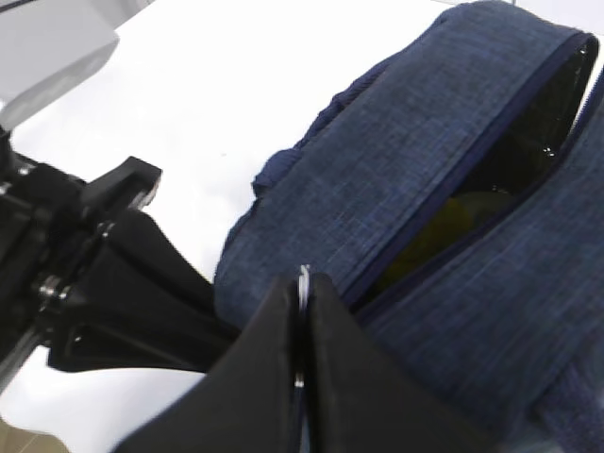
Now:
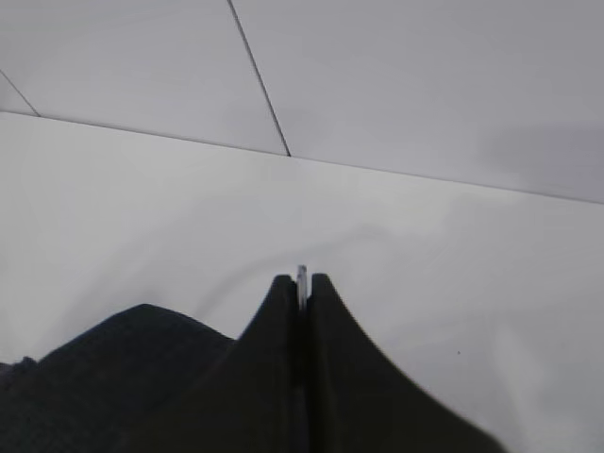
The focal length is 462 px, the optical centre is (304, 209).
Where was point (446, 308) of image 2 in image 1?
out of view
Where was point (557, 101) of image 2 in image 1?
out of view
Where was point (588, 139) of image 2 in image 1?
out of view
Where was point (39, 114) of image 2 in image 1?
out of view
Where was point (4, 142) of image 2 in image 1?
out of view
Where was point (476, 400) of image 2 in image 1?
out of view
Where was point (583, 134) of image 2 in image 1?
out of view
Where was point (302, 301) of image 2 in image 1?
on the gripper
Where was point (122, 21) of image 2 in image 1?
out of view
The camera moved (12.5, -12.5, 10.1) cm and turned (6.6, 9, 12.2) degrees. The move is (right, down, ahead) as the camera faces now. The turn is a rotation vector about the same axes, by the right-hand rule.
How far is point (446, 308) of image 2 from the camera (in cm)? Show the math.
Match in image 1: out of view, so can't triangulate
Depth ≈ 33.3 cm
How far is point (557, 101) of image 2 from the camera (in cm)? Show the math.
Match in image 1: out of view, so can't triangulate
Depth ≈ 29.7 cm
